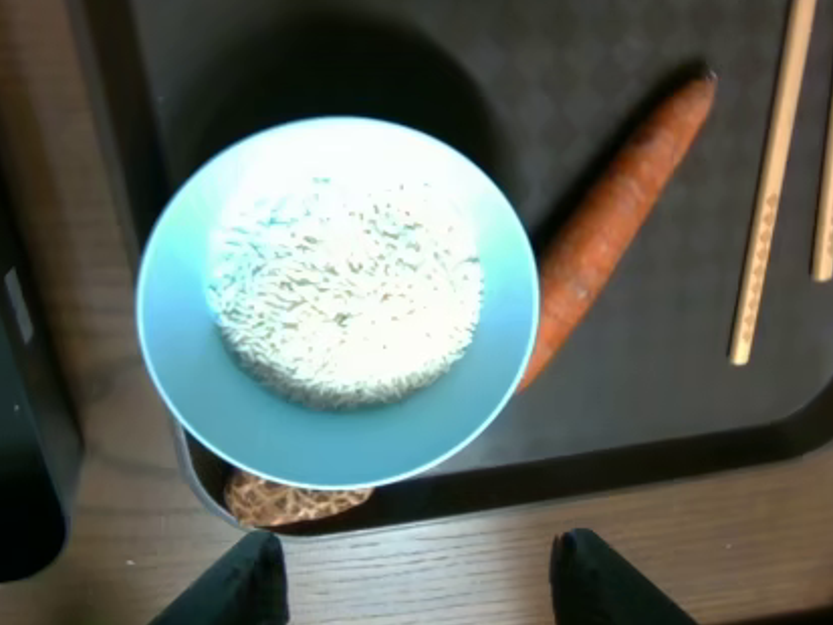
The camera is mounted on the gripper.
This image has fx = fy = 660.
- to avoid bumping into the carrot, should the gripper go left or right?
= left
- Given the location of the bowl seen at <327, 450>, what camera-frame translation (left/right, up/down, forward/back) would bring the dark brown serving tray seen at <517, 59> to it? [centimeters] Round it.
= left 6, down 13, forward 1
- Which direction on screen, down or up, brings the dark brown serving tray seen at <517, 59> to the carrot?
= down
